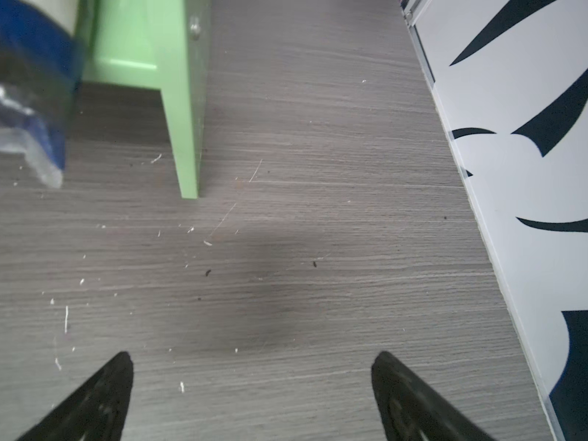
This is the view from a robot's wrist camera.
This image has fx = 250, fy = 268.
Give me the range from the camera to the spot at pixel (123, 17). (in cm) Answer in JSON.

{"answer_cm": 9.5}

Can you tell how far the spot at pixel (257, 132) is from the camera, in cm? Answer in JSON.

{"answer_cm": 25.4}

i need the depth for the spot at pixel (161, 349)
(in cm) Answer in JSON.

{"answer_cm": 16.3}

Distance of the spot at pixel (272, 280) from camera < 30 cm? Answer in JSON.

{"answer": true}

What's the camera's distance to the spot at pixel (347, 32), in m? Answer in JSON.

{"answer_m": 0.357}

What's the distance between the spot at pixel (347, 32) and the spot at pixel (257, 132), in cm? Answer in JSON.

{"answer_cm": 21.7}

